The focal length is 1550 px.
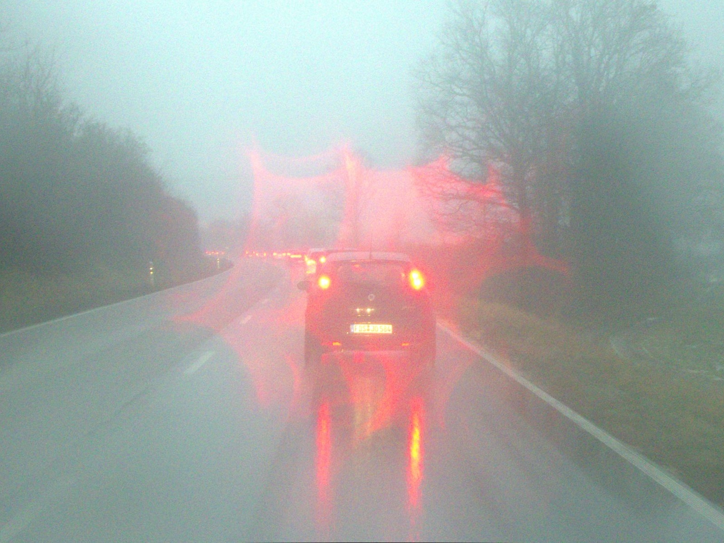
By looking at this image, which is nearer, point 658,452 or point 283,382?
point 658,452

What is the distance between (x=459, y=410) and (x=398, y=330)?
121 cm

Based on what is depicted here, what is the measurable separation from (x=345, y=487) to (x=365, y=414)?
890 millimetres

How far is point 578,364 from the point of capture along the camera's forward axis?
19.4m

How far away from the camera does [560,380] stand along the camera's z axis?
17.9 m

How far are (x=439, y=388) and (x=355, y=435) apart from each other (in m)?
1.14

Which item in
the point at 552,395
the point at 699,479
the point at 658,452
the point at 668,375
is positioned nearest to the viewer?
the point at 699,479

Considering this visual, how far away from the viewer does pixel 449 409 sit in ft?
60.8

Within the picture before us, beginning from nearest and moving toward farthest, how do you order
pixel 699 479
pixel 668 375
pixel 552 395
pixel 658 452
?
pixel 699 479 → pixel 658 452 → pixel 552 395 → pixel 668 375

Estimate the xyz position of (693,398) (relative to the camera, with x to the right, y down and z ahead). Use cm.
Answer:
(331, 126, 1546)

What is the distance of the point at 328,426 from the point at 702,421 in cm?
644

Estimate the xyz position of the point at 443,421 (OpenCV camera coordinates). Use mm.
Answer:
(972, 1766, 18426)

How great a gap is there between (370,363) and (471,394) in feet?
4.19

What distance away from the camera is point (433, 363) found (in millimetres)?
18521

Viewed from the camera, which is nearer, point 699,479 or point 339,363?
point 699,479

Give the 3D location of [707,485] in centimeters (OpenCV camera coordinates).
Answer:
(224, 138, 1003)

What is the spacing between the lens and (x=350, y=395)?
60.9ft

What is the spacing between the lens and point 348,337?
60.7 feet

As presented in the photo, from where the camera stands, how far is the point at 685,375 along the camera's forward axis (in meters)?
15.6

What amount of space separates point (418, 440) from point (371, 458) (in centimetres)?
61

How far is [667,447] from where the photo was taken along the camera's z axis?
39.3 feet

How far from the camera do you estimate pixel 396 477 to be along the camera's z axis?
18.3m
